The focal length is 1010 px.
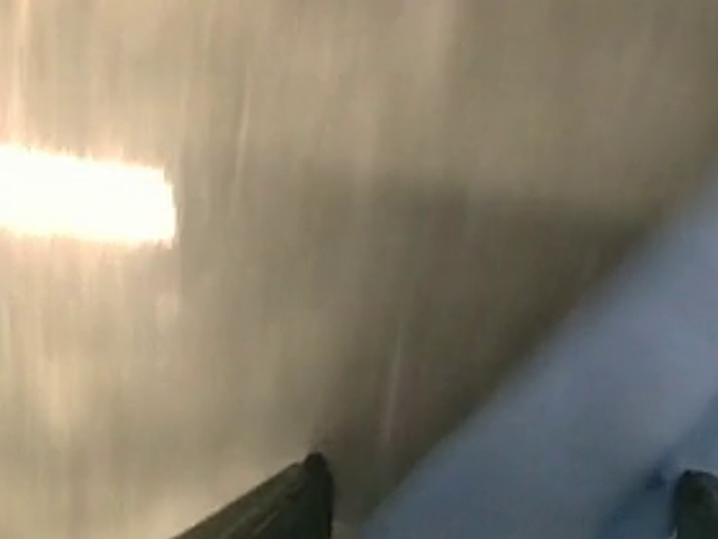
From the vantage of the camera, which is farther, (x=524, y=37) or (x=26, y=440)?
(x=26, y=440)

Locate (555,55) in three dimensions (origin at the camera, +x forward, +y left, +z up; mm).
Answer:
(127, -25, 27)

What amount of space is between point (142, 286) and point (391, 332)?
1.32 inches

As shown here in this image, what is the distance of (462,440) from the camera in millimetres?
148

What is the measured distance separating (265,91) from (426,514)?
6.7 centimetres

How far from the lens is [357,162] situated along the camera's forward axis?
0.133 m

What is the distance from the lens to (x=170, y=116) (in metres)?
0.132

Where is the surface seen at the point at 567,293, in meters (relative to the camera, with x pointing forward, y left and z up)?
(0.139, -0.029, -0.003)

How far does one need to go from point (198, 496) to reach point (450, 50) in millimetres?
75

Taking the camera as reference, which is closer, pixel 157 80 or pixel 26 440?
pixel 157 80

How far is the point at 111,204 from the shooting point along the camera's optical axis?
5.39 inches

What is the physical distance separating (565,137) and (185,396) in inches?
2.53

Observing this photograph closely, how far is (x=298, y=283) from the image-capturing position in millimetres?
140

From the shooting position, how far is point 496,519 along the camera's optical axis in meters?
0.154

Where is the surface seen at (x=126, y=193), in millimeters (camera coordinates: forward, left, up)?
(136, 29, 9)

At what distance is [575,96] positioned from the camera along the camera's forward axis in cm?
12.8

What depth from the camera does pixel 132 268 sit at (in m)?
0.140

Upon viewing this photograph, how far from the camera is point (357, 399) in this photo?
14.6 cm

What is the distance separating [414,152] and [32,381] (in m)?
0.062

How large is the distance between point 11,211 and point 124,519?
0.049 m
